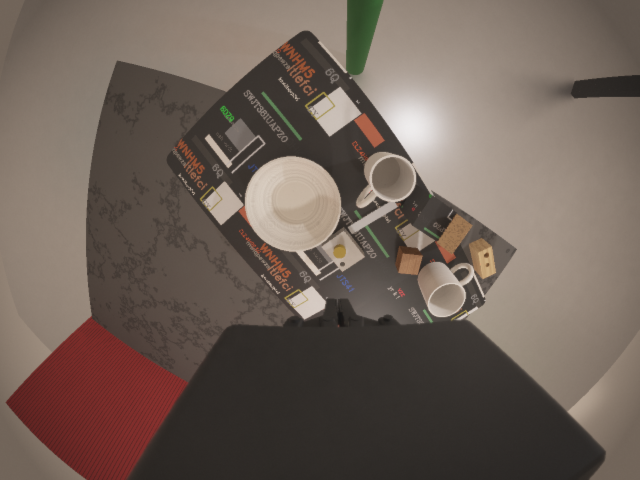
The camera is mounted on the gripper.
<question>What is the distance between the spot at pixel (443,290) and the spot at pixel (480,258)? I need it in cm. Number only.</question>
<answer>10.7</answer>
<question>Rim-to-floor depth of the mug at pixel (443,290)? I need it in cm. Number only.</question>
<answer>8.6</answer>
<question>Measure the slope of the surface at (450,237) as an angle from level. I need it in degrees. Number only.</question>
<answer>28</answer>
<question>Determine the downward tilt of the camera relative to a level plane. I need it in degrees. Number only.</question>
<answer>68</answer>
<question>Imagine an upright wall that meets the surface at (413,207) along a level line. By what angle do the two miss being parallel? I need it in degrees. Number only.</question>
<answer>0</answer>
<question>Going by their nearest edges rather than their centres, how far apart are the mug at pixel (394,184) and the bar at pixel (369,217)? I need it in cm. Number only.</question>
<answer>2.2</answer>
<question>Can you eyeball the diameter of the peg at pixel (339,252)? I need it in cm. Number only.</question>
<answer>2.3</answer>
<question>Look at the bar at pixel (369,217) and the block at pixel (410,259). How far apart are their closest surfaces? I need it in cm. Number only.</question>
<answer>7.1</answer>
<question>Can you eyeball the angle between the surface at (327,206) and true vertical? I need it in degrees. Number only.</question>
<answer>48</answer>
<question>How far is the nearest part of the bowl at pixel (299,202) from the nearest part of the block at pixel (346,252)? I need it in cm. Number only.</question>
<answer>2.1</answer>
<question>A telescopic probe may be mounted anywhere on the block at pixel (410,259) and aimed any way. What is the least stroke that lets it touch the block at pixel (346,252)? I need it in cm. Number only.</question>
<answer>6.6</answer>
